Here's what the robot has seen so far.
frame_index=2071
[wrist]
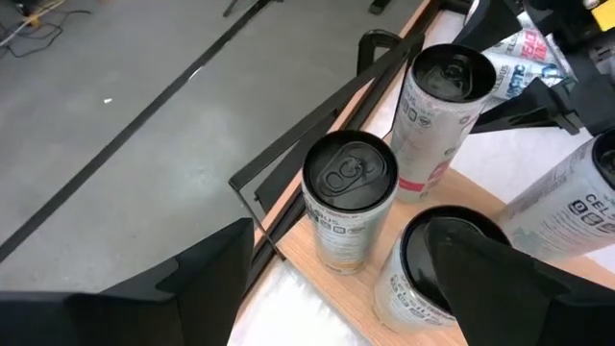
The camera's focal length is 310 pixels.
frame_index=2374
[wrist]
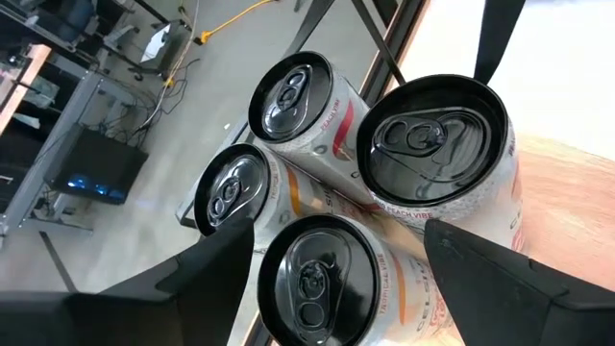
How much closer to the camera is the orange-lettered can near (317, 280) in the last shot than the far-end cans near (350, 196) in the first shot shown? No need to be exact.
0.05 meters
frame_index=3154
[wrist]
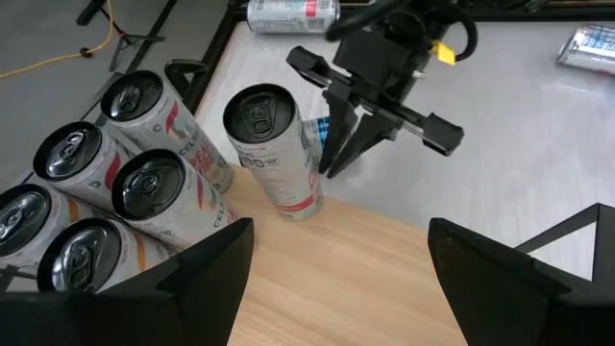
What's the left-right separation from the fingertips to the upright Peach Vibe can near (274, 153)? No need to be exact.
Left: 0.04 meters
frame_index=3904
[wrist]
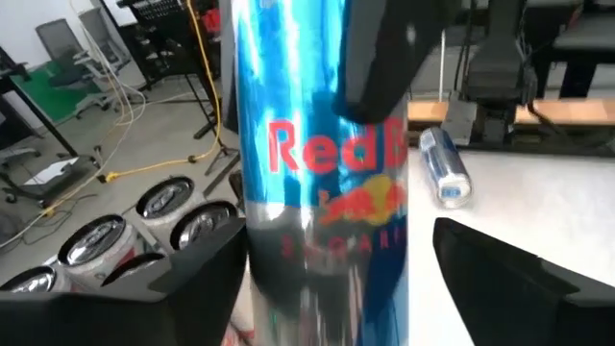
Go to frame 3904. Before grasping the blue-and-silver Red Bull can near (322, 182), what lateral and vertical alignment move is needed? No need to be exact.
Left: 0.01 meters and up: 0.03 meters
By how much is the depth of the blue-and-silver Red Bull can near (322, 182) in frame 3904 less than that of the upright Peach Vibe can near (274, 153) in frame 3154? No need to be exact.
0.15 meters
